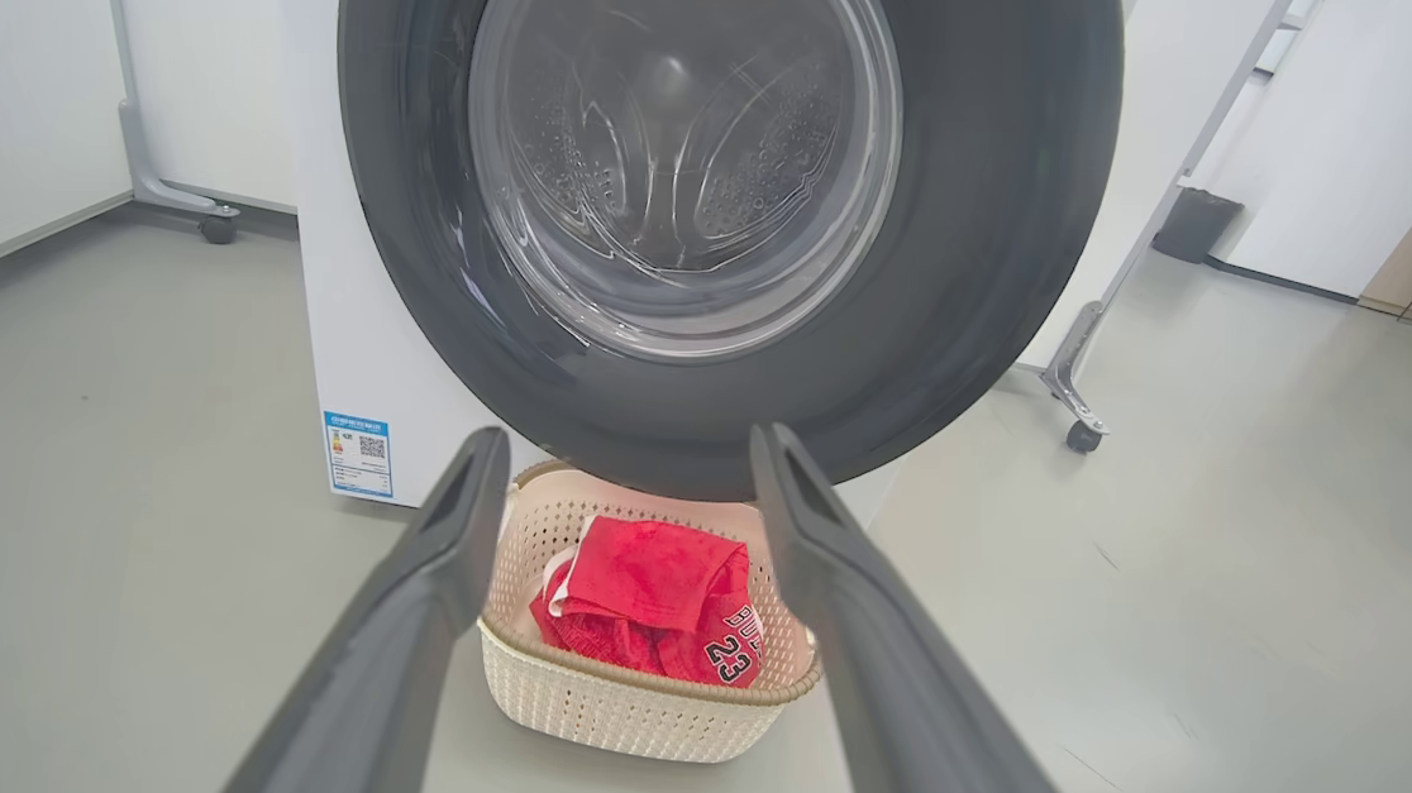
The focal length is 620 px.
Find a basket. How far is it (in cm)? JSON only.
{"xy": [615, 708], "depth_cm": 43.3}
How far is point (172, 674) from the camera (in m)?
0.45
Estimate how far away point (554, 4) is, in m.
0.42
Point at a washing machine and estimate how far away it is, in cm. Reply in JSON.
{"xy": [705, 123], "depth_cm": 47.0}
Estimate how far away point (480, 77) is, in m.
0.43
